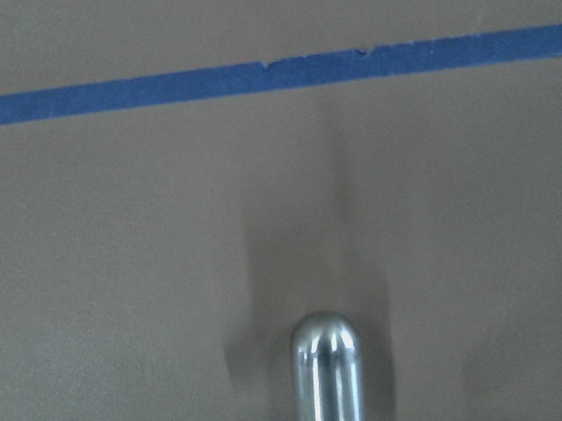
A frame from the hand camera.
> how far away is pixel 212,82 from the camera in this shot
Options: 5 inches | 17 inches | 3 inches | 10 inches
5 inches
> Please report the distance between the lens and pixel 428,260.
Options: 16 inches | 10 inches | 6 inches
6 inches
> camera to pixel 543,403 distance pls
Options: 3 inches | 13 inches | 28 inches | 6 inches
6 inches
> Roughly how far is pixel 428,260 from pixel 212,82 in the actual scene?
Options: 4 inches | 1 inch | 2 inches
4 inches
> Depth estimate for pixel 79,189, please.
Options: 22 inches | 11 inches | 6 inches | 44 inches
6 inches
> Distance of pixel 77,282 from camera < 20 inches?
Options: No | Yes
Yes
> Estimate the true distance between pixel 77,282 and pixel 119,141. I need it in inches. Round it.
2 inches
